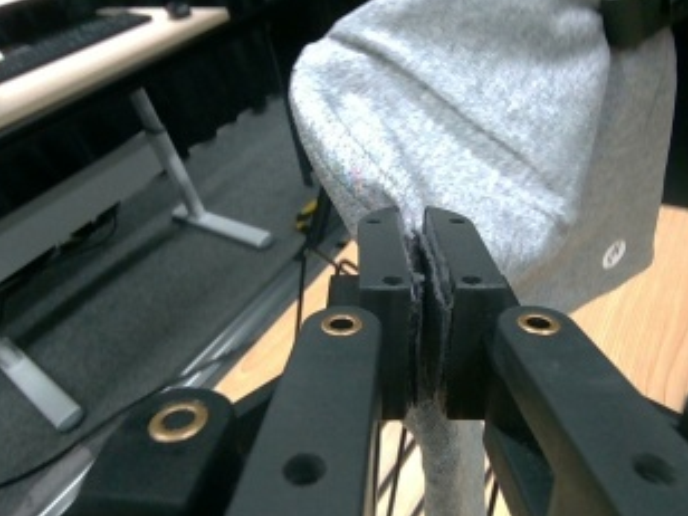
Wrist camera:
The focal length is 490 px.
(1) Along the viewing direction, how far away is the point at x=251, y=307 in m?
Solution: 1.48 metres
(2) How far is it from the point at x=59, y=177 over to the point at x=255, y=132 in m?
Solution: 0.89 metres
(3) How much greater is the camera distance to the point at x=255, y=132 than to the point at x=170, y=150 in m?
Solution: 0.72 metres
(4) Which is nearer in depth, the point at x=222, y=90 or the point at x=59, y=177?
Solution: the point at x=59, y=177
